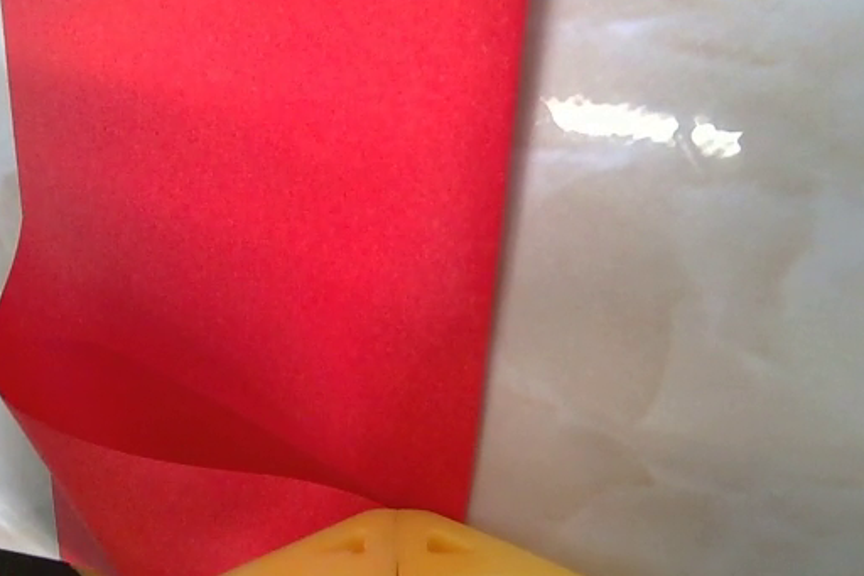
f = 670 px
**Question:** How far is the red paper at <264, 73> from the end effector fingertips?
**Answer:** About 66 millimeters

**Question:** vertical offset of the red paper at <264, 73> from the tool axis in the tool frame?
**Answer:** Up by 61 millimeters

